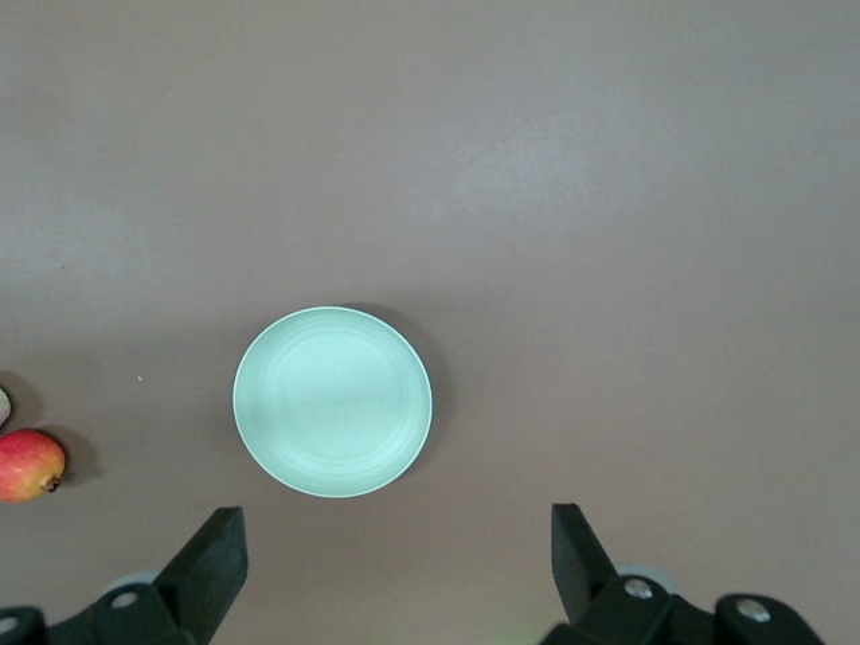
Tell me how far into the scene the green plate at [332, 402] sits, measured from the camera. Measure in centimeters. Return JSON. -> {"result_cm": 60.5}
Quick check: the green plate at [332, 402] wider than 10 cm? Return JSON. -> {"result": true}
